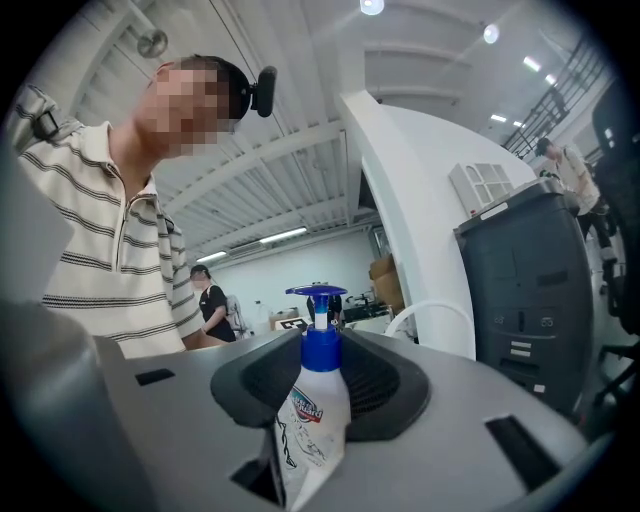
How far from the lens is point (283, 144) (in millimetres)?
1468

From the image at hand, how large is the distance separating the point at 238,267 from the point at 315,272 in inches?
95.33

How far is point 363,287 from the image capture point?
12.415 ft

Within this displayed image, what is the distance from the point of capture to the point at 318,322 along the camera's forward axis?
0.327ft

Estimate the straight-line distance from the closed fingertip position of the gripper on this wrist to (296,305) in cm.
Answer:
432.0

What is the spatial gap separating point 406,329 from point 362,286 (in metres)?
3.01

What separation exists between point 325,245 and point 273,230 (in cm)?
142.8

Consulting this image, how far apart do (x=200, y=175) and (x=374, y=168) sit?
216.4 cm

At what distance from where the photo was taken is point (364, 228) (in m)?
3.90

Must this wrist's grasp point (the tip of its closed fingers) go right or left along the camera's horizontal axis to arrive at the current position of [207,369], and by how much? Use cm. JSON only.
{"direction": "left", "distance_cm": 3.9}

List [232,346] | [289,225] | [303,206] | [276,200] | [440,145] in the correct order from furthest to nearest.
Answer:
[289,225] > [303,206] > [276,200] > [440,145] > [232,346]

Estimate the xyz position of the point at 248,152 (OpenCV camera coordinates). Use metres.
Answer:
(-0.846, -1.214, 1.491)

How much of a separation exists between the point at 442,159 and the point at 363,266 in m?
2.89

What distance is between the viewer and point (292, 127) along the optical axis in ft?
4.53

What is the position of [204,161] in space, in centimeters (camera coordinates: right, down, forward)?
(-142.9, -115.9, 142.3)

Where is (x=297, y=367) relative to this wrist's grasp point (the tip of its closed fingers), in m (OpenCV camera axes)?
(-0.009, 0.029, -0.012)

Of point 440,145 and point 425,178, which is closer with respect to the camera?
point 425,178

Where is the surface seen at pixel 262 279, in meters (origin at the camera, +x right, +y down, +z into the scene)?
(-1.681, 0.715, 4.230)

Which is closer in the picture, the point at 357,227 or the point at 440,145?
the point at 440,145

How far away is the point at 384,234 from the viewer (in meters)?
2.41

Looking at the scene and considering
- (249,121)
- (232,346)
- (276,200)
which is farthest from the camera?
(276,200)

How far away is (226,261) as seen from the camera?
4194mm

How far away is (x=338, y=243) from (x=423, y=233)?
3.43 meters

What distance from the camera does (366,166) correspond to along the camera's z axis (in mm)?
1747

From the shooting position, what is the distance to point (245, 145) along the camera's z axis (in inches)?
54.33

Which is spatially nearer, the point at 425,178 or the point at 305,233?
the point at 425,178

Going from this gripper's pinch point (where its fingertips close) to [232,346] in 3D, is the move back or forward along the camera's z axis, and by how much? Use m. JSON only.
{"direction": "back", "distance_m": 0.041}
